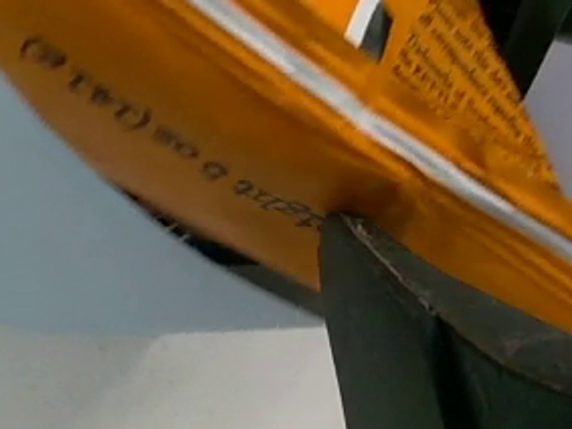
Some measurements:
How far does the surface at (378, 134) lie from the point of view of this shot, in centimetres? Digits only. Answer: 13
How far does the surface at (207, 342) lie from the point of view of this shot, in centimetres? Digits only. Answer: 49
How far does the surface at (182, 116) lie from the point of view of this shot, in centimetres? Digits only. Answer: 13
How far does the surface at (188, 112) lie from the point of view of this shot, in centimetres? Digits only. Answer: 13
